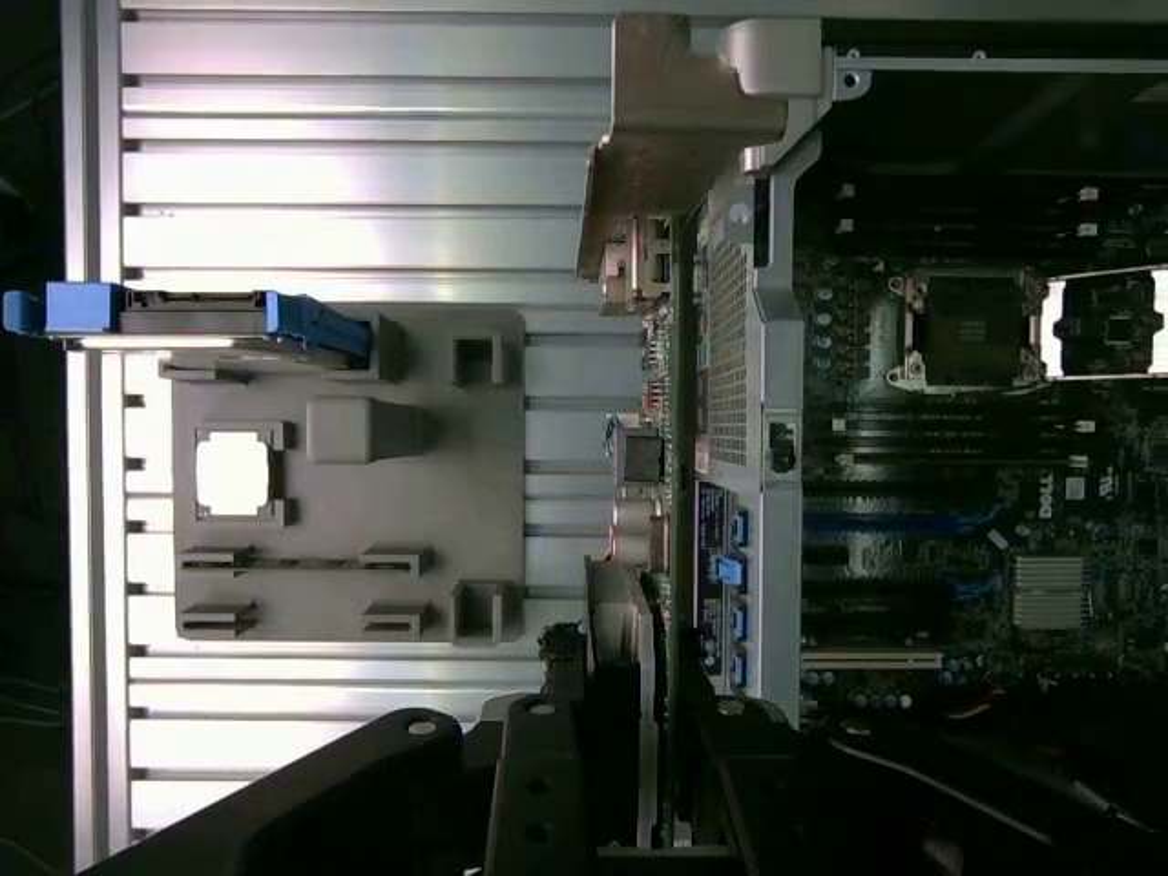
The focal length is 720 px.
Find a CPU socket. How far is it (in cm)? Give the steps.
Location: (971, 320)
Edges: (903, 330), (1036, 333)
Size in the image = √((1036 - 903)² + (333 - 330)²) = 133 px
Actual size ≈ 8.1 cm
Depth = focal length × actual size / size in the image = 720 × 8.1 / 133 = 43.8 cm
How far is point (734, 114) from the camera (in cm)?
10.4
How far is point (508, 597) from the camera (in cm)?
44.6
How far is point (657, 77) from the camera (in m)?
0.103
